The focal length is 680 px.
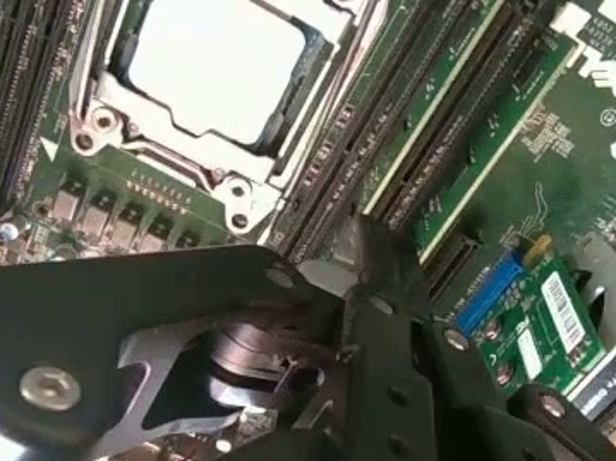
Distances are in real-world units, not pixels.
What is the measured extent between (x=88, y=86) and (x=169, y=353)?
140 mm

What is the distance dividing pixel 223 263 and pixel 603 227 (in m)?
0.153

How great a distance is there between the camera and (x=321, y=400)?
10.1 centimetres

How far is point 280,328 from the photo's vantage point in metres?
0.115

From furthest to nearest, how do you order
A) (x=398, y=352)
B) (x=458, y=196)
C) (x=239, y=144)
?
(x=239, y=144), (x=458, y=196), (x=398, y=352)

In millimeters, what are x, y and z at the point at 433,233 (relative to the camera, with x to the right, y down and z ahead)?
(36, 1, 197)

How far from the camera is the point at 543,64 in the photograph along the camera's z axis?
0.583 ft

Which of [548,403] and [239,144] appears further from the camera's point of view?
[239,144]

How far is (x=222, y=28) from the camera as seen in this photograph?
0.651ft

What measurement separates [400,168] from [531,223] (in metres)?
0.048

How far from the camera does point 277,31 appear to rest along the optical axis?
7.77 inches

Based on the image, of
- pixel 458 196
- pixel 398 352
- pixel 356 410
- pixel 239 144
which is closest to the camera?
pixel 356 410

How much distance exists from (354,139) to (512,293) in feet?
0.230

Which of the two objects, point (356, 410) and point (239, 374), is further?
point (239, 374)

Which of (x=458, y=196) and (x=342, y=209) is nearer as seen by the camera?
(x=458, y=196)

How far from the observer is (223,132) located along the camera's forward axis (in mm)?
213

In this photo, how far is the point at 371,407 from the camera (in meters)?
0.088

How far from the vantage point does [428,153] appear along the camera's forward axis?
0.211m

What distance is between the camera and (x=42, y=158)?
0.757ft

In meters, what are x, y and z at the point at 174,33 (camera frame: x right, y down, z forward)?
(-0.038, -0.056, 0.201)

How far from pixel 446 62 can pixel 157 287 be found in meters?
0.131

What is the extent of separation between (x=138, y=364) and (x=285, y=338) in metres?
0.027

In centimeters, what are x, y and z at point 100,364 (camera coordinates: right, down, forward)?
(-2.4, 1.6, 7.9)
